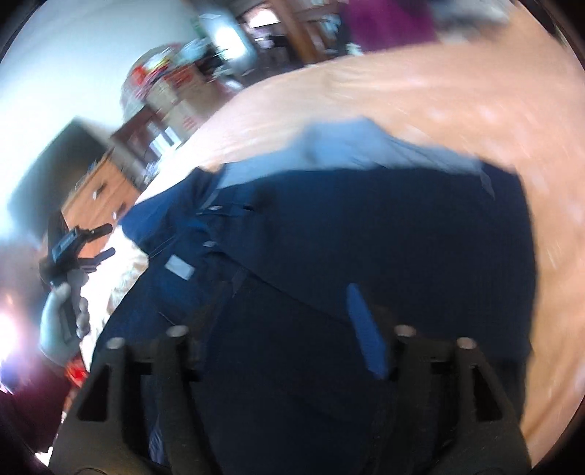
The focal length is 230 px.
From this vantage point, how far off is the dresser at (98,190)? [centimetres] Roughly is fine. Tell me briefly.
Roughly 91 cm from the viewpoint.
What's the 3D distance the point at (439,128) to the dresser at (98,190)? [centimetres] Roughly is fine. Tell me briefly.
Looks like 146 cm.
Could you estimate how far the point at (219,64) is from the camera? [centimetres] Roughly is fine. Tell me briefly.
162 cm or so.
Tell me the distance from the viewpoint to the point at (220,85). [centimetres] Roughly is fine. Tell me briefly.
Around 156 cm.
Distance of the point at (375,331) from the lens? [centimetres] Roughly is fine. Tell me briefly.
8 cm from the camera.
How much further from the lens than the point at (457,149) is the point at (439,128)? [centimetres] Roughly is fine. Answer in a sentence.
The gap is 4 cm.
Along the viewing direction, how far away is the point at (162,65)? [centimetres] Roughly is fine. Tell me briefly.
Estimated at 121 cm.
